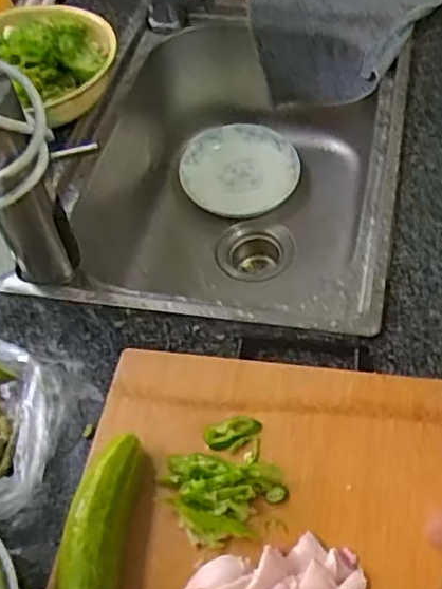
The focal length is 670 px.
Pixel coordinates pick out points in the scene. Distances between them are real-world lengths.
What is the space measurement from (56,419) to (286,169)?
1.937 ft

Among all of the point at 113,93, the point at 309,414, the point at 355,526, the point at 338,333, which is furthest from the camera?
the point at 113,93

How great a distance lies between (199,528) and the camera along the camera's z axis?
1.625 ft

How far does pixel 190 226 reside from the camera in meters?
1.017

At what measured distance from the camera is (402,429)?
0.533 meters

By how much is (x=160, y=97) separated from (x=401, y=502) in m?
0.788

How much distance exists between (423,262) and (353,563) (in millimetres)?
320

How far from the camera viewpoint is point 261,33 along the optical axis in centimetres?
96.2

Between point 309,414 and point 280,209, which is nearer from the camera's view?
point 309,414

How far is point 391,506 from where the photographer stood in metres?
0.498

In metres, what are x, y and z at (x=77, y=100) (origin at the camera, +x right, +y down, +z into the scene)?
(-0.157, -0.217, 0.789)

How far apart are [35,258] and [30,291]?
3.6 centimetres

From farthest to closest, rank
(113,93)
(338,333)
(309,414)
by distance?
(113,93), (338,333), (309,414)

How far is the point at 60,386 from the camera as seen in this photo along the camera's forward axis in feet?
1.952

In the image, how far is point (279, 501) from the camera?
0.514 metres

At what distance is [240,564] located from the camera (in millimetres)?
468

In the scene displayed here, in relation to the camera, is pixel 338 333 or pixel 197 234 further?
pixel 197 234

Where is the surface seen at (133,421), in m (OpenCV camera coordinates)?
(-0.072, 0.108, 0.571)

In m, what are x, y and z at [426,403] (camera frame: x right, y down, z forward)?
(0.175, 0.093, 0.545)

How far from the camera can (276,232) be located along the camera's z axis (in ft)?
3.296

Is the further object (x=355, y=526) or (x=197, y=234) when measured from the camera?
(x=197, y=234)

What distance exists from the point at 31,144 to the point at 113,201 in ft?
1.420

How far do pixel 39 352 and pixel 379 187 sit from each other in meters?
0.395
